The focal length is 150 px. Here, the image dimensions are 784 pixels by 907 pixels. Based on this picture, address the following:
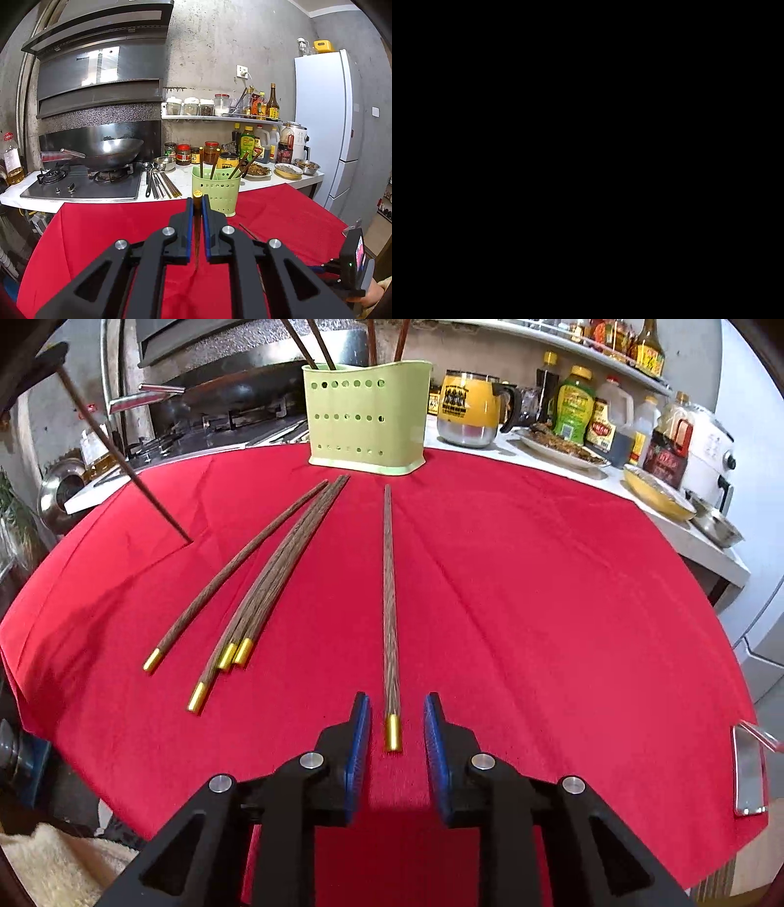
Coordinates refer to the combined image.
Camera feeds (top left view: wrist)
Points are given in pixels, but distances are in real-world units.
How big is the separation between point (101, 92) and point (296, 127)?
1250 millimetres

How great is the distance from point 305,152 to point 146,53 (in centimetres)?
123.2

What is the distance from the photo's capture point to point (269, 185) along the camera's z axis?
64.3 centimetres

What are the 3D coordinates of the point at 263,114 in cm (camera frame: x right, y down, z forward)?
(44.0, -32.7, 87.7)

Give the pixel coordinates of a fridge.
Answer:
(326, 122)

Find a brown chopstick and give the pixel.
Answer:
(197, 235)

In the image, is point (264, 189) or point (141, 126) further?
point (141, 126)

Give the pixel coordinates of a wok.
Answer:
(115, 153)

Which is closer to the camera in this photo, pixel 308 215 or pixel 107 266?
pixel 107 266

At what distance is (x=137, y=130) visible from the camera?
81.7 cm

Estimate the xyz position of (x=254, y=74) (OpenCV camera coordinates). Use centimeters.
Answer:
(41.2, -63.4, 86.9)

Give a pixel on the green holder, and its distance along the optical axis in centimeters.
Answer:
[216,190], 41.2 centimeters

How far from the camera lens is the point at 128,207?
17.99 inches

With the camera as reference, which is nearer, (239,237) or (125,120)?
(239,237)

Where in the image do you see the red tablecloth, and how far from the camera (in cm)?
(110, 233), 33.3 cm

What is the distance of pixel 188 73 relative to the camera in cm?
78.1

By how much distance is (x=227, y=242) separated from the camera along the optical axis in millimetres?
71

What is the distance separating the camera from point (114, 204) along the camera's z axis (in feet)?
1.51

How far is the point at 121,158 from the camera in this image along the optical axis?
54.8cm

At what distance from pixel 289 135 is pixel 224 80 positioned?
0.55 meters

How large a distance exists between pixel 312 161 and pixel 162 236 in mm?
1248

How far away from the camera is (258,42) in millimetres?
781
